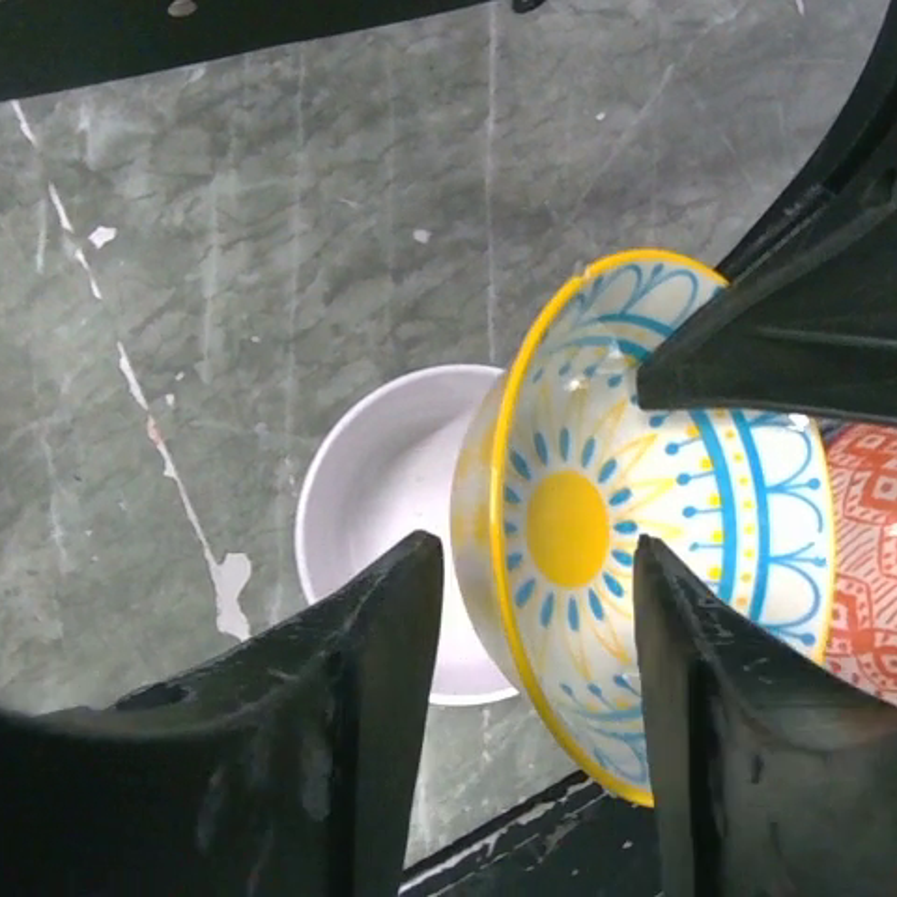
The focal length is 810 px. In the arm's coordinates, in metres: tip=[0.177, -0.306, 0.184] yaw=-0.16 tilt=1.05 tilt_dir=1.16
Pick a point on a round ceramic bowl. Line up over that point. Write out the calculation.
Round ceramic bowl: at (585, 471)
Going straight down, the gripper lands at: (380, 543)
Error right in the picture ≈ 0.036 m
Error up in the picture ≈ 0.021 m
Picture right, in the arm's axes = (cos(yaw), sin(yaw)) = (cos(-0.16), sin(-0.16)) = (0.987, -0.159)
Picture up, in the arm's axes = (-sin(yaw), cos(yaw)) = (0.159, 0.987)
Move = error right · picture right + error up · picture up = 0.036 · (0.987, -0.159) + 0.021 · (0.159, 0.987) = (0.039, 0.015) m
Target = tip + move = (0.177, -0.306) + (0.039, 0.015) = (0.216, -0.291) m
Distance to move = √(0.039² + 0.015²) = 0.042 m
Already lined up (within 0.02 m)? 0.042 ≥ 0.02, so no
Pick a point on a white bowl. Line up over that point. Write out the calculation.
White bowl: at (376, 486)
Going straight down, the gripper lands at: (380, 543)
Error right in the picture ≈ -0.004 m
Error up in the picture ≈ 0.022 m
Picture right, in the arm's axes = (cos(yaw), sin(yaw)) = (cos(-0.16), sin(-0.16)) = (0.987, -0.159)
Picture up, in the arm's axes = (-sin(yaw), cos(yaw)) = (0.159, 0.987)
Move = error right · picture right + error up · picture up = -0.004 · (0.987, -0.159) + 0.022 · (0.159, 0.987) = (0.000, 0.022) m
Target = tip + move = (0.177, -0.306) + (0.000, 0.022) = (0.177, -0.284) m
Distance to move = √(0.000² + 0.022²) = 0.022 m
Already lined up (within 0.02 m)? 0.022 ≥ 0.02, so no
